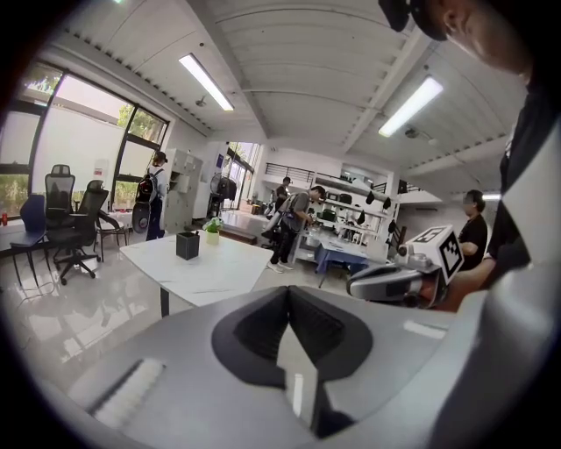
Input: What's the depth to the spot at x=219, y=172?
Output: 4.445 m.
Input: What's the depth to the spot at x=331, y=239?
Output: 2.574 m.
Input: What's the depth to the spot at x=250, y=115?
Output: 2.389 m.
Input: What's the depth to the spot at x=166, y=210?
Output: 2.354 m.
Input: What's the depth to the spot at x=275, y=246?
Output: 2.982 m.
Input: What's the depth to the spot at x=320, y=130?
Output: 2.462 m.
